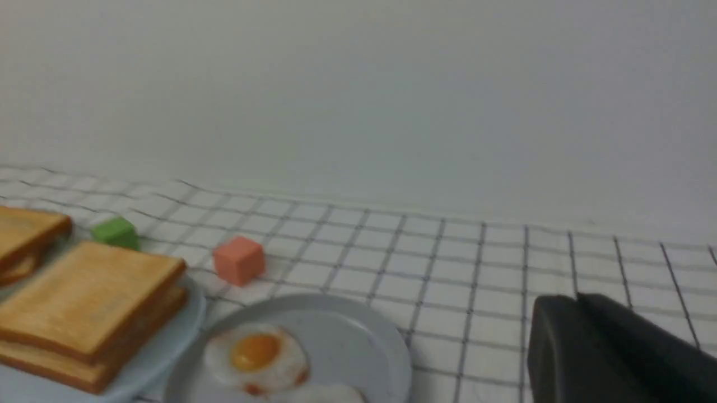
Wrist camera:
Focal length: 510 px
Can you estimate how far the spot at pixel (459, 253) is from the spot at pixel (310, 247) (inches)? Roughly 6.5 inches in a straight line.
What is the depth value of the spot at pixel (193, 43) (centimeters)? The depth is 60.3 centimeters.
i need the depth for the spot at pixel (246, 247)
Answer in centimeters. The camera is 51.4 centimeters from the spot at pixel (246, 247).
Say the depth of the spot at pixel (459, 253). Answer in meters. About 0.554 meters from the camera.
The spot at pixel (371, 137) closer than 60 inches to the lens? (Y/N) Y.
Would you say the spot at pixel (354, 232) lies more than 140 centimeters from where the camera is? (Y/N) N.
